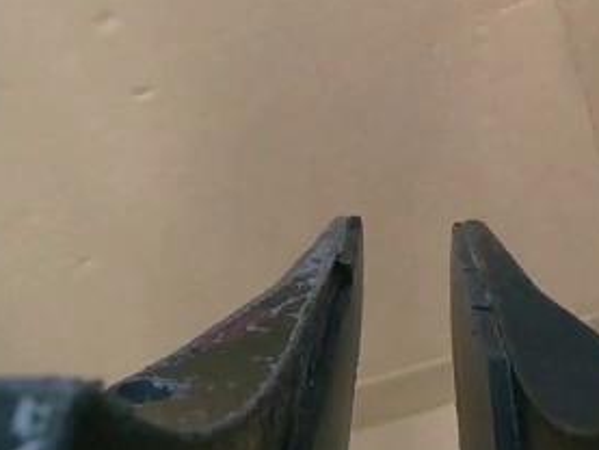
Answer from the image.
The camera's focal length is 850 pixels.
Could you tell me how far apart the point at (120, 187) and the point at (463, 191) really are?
9.3 cm
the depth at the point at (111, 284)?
25.2 cm
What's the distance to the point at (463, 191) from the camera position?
22.7 cm
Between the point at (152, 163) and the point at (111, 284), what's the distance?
4.0 cm
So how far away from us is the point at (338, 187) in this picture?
23.1 cm
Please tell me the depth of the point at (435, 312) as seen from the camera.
24.5 cm
